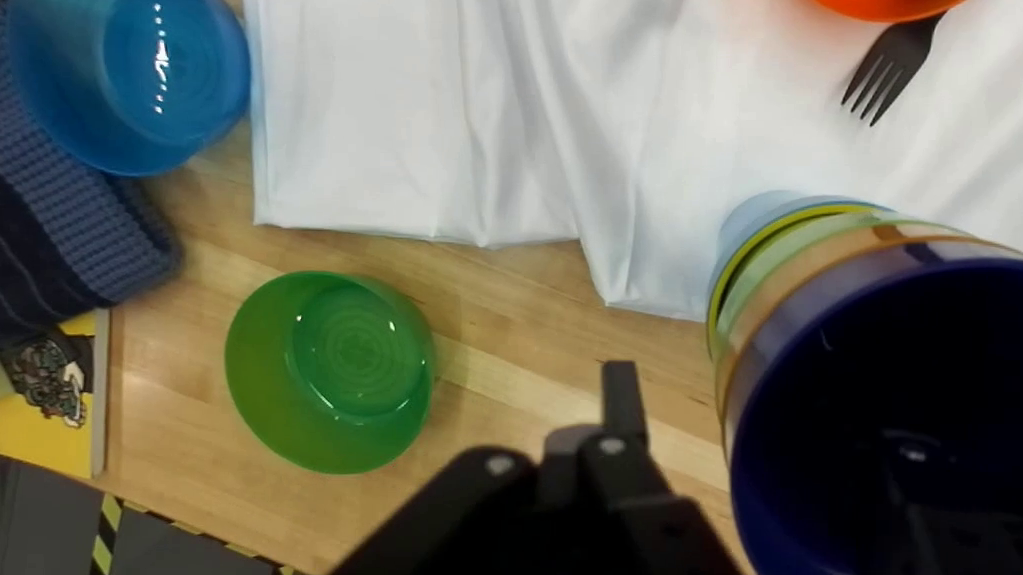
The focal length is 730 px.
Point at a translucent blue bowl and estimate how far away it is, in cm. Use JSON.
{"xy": [134, 77], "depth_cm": 41.8}
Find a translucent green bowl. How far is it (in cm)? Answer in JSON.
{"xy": [339, 370], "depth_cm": 45.4}
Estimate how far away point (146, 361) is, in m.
0.471
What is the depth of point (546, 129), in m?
0.377
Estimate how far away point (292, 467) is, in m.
0.482
